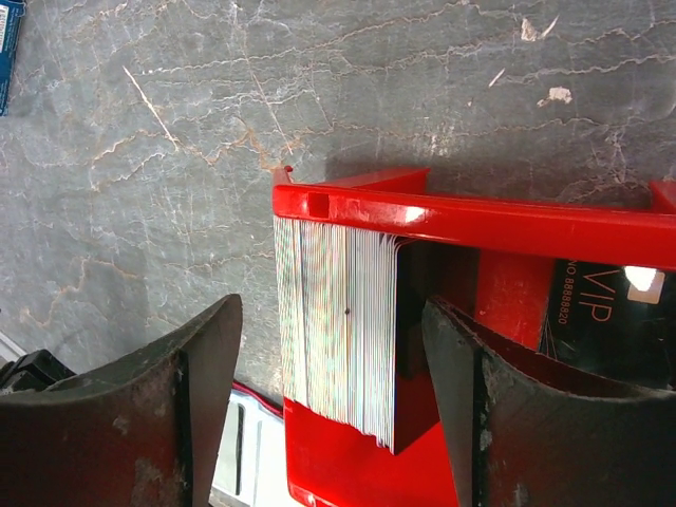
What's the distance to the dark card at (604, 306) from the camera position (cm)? about 14.1 cm
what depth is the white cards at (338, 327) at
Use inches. about 6.1 in
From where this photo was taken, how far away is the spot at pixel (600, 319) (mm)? about 142 mm
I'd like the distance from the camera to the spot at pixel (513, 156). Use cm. about 16.0 cm
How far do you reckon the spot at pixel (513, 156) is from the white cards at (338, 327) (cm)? about 9.5 cm
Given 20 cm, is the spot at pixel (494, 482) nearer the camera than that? yes
